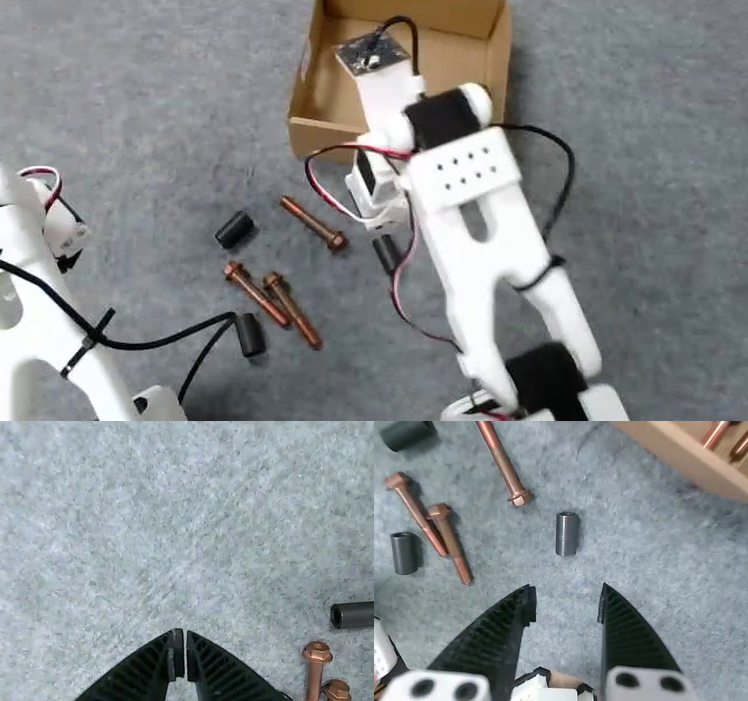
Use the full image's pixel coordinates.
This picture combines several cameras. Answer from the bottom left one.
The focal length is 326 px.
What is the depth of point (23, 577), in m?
0.208
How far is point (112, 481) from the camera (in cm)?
19.2
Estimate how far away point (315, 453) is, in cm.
19.7
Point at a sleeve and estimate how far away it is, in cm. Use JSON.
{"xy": [359, 614], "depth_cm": 21.4}
